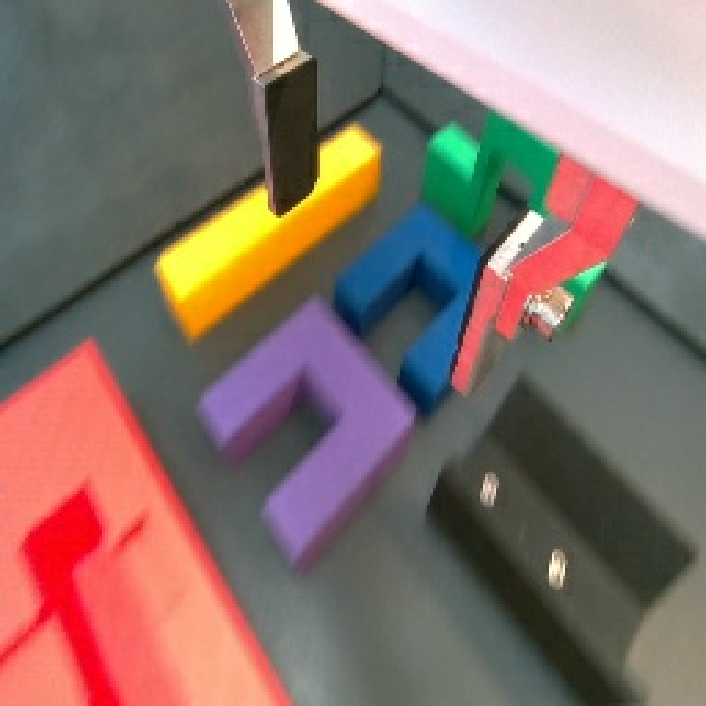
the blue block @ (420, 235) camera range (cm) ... 34
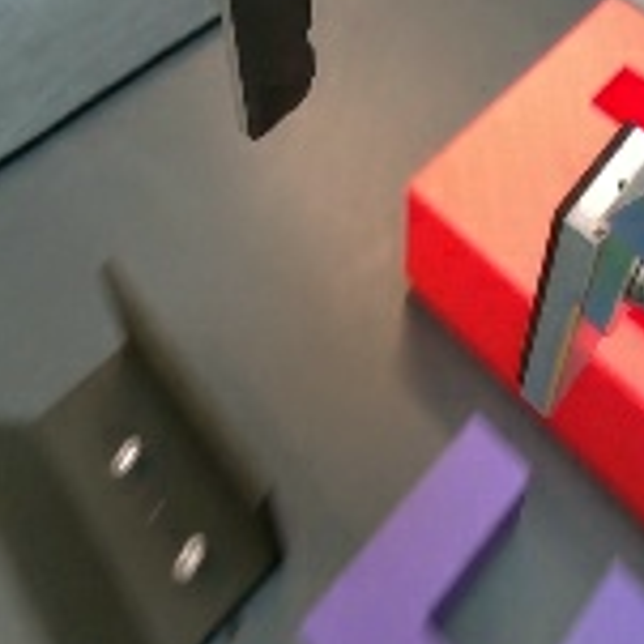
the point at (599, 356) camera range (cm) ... 26
